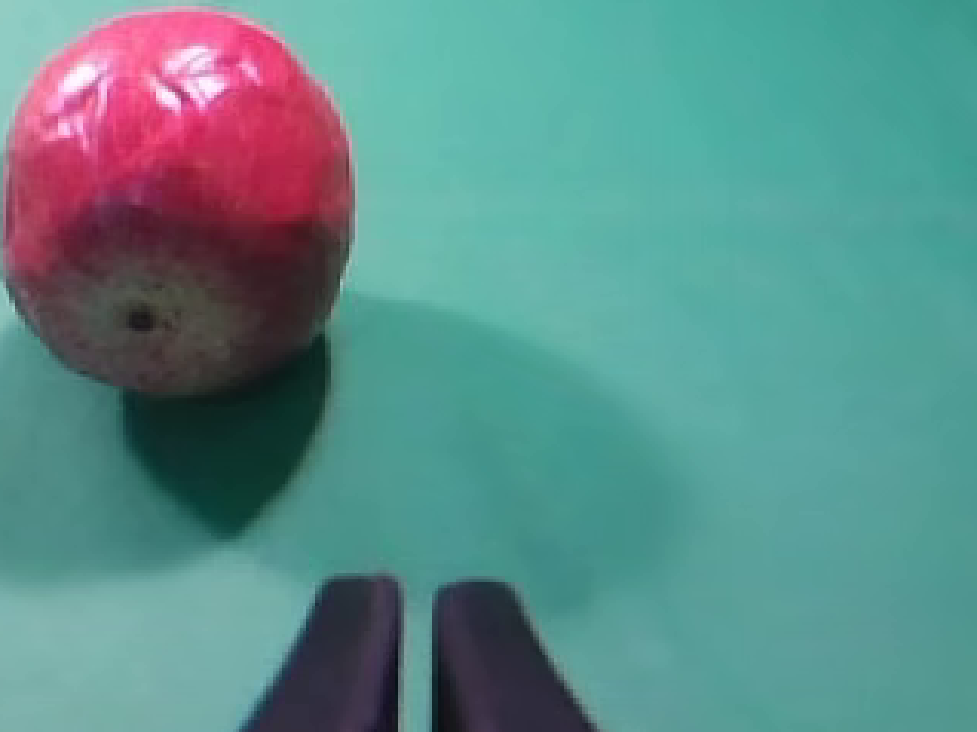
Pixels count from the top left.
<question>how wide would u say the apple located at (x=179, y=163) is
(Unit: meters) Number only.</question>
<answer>0.070</answer>
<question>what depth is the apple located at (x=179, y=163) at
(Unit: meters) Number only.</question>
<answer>0.289</answer>
